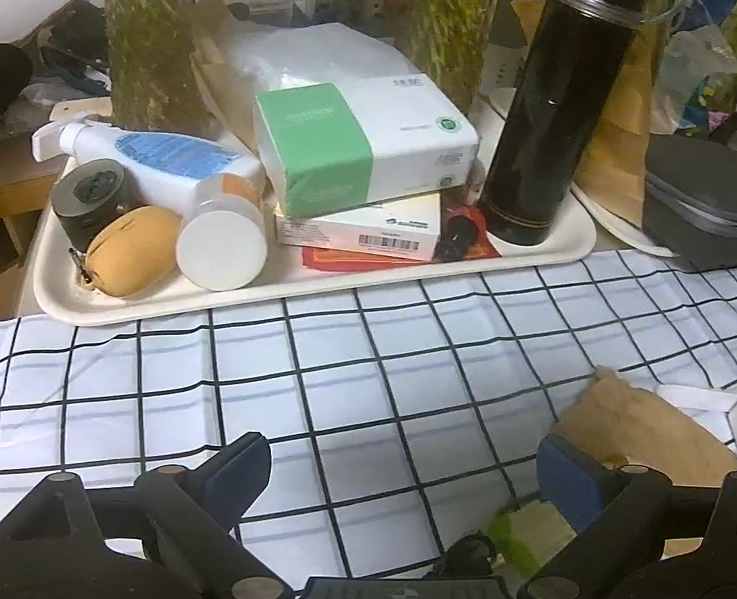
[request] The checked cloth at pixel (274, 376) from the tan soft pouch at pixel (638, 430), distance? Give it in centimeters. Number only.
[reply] 21.3
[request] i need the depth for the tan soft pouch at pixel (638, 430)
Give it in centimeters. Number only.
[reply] 25.4
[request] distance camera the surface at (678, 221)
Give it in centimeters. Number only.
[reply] 35.2
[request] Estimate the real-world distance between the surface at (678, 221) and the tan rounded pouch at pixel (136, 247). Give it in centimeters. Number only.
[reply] 40.2
